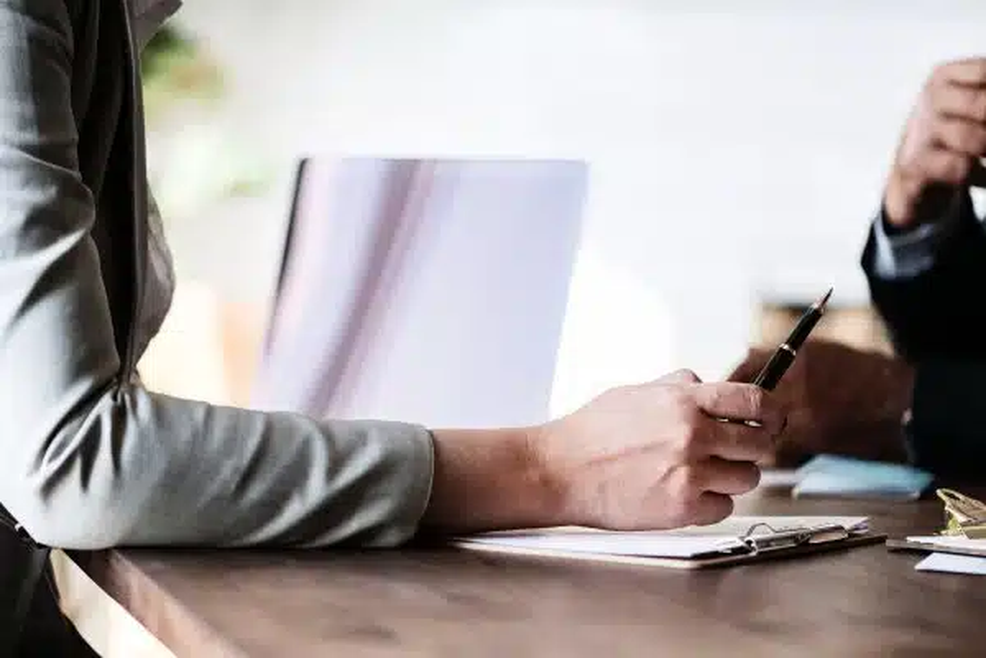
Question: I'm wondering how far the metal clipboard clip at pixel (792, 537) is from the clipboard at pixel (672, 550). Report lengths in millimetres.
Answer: 90 millimetres

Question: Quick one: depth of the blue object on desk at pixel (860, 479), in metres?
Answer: 1.514 metres

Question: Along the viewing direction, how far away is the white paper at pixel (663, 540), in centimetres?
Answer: 112.6 centimetres

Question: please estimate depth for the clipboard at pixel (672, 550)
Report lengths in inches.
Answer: 42.5 inches

